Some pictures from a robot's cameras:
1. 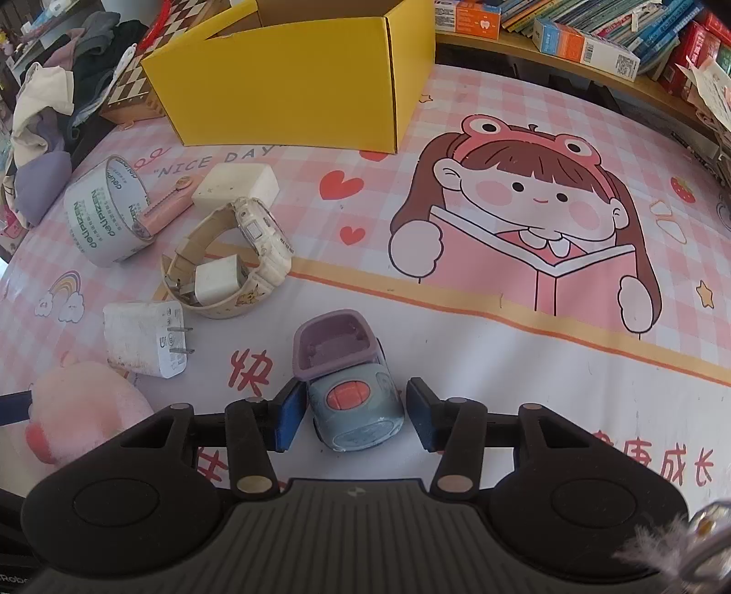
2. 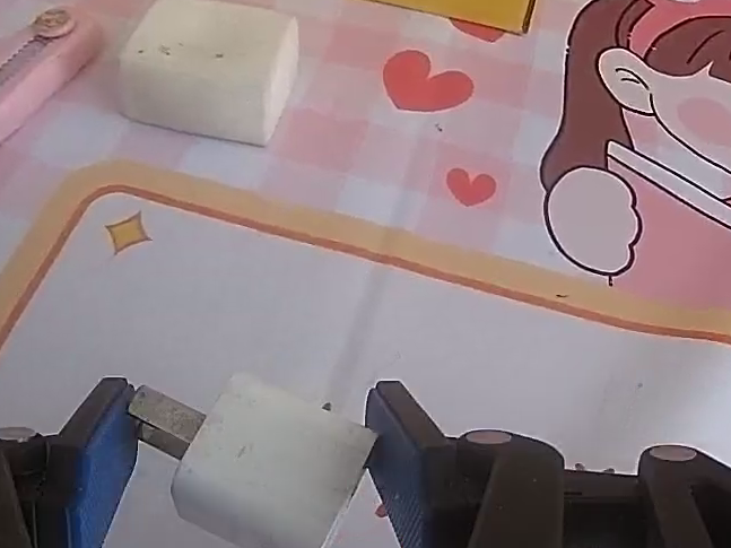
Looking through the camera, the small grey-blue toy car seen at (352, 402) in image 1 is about five inches away.
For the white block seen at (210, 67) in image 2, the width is two inches.
